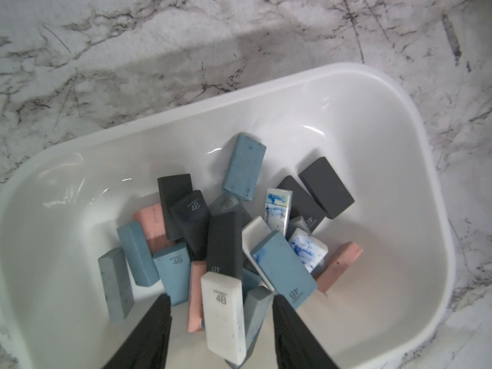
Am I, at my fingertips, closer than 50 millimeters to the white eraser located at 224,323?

yes

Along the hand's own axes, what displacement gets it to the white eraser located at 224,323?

right 4 millimeters / down 27 millimeters / forward 9 millimeters

